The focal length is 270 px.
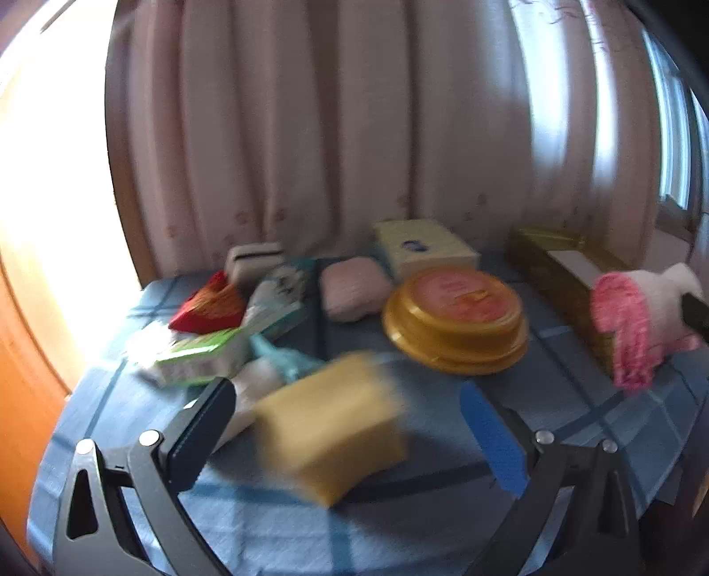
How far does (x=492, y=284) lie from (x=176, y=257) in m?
0.400

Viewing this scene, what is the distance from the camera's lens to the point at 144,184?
30.6 centimetres

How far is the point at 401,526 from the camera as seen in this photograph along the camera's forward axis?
106 mm

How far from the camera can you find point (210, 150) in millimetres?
258

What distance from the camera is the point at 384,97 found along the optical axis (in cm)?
25.2

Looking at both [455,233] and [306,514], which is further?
[455,233]

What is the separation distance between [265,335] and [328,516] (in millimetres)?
150

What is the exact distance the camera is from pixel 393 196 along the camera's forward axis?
1.118 feet

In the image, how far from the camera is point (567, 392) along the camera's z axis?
163mm

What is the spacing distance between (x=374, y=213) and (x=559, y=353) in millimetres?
286

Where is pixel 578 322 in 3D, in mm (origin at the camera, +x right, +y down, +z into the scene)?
(255, 20, 219)

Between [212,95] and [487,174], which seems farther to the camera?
[487,174]

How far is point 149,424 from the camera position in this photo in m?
0.153

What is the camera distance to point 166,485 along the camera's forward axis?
44mm

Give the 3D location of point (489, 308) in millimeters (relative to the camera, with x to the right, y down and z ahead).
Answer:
(105, 3, 179)

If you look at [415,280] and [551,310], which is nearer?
[415,280]

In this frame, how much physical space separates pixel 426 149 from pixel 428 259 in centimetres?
17.3

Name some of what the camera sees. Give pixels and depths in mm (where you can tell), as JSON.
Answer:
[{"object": "red snack bag", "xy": [208, 310], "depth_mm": 229}, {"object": "pink lid", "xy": [457, 318], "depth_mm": 171}, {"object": "yellow tissue box", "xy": [421, 248], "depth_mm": 269}, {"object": "yellow sponge", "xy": [333, 425]}, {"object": "green tissue pack", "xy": [199, 359], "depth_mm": 165}]
